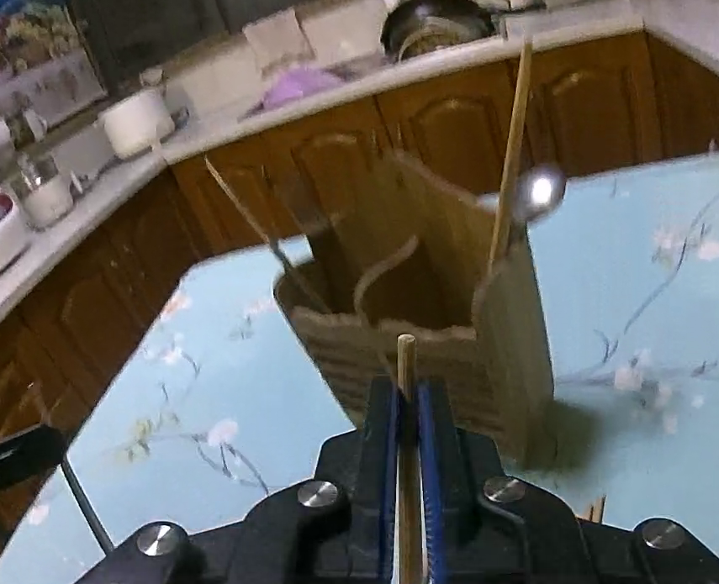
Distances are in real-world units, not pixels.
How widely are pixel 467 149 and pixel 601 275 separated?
95.3 centimetres

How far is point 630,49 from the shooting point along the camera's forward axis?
1017 mm

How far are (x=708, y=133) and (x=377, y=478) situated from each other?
0.988 meters

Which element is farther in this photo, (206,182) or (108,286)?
(206,182)

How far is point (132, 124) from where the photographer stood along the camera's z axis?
167.3 cm

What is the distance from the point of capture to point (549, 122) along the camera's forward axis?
1191 millimetres

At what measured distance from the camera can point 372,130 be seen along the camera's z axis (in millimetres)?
1319

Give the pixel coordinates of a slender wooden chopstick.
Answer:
(408,488)

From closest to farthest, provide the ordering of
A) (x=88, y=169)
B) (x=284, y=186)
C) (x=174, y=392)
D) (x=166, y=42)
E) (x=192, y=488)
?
(x=192, y=488)
(x=174, y=392)
(x=284, y=186)
(x=88, y=169)
(x=166, y=42)

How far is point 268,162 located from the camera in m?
1.445

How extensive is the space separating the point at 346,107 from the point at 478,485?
4.322ft

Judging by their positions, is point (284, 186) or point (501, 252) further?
point (284, 186)

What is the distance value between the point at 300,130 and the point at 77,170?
0.976 meters

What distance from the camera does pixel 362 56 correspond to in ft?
5.581

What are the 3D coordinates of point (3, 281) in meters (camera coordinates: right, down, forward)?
(-0.900, -0.009, 1.085)

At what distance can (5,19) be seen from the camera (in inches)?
61.11

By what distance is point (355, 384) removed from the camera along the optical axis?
1.123ft

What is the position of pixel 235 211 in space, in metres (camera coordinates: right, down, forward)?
(-0.389, -0.248, 1.583)
